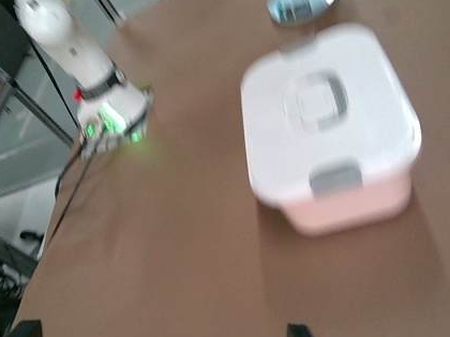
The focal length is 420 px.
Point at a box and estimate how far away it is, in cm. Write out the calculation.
Location: (332, 122)
Endpoints: (246, 150), (411, 109)
Size in pixels = √((411 − 246)² + (150 − 109)²) = 170 px
True size ≈ 23.7 cm
Distance from the camera = focal length × true size / size in pixels = 420 × 23.7 / 170 = 58.6 cm
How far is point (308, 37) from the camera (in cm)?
102.2
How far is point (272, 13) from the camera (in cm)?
111.6
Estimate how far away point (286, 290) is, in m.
0.654
